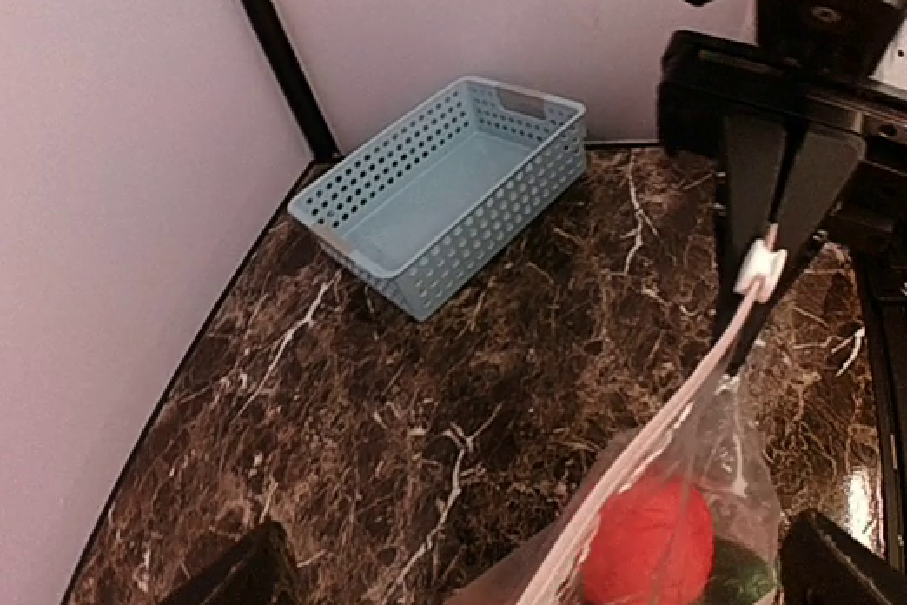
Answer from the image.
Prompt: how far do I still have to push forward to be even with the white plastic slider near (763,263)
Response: 0.082 m

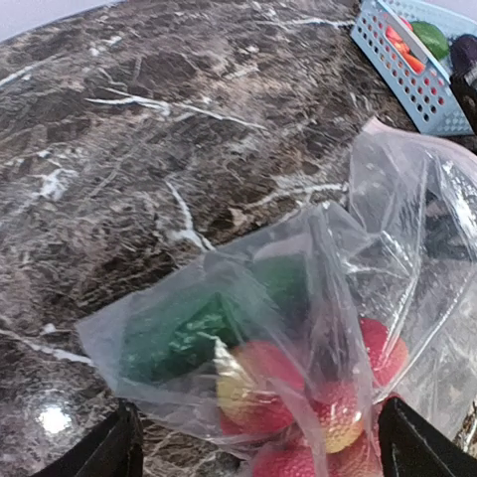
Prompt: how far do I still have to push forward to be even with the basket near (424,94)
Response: 0.308 m

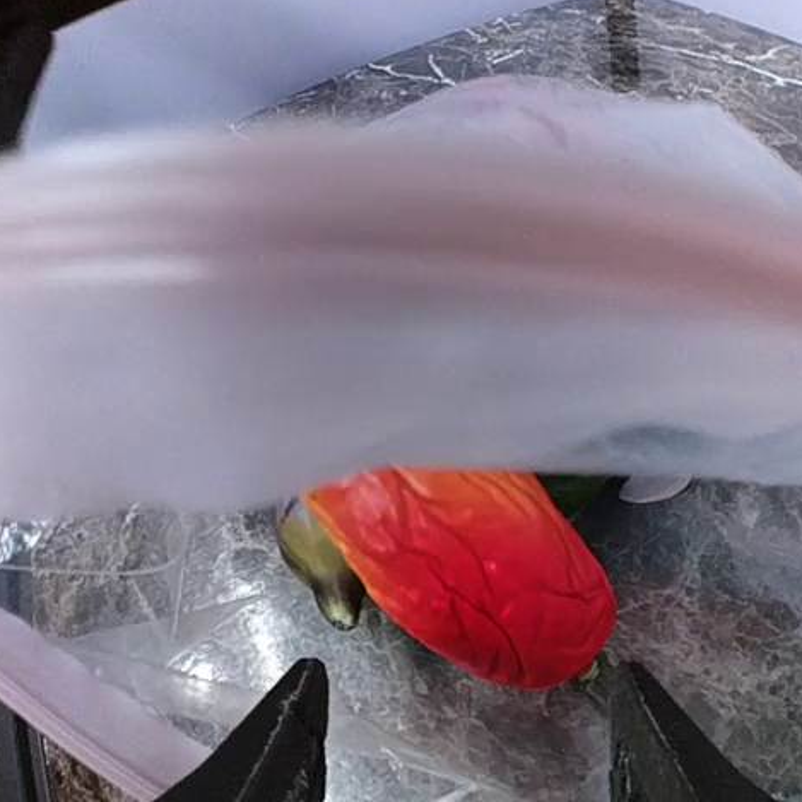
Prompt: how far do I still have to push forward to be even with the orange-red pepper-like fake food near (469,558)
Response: 0.035 m

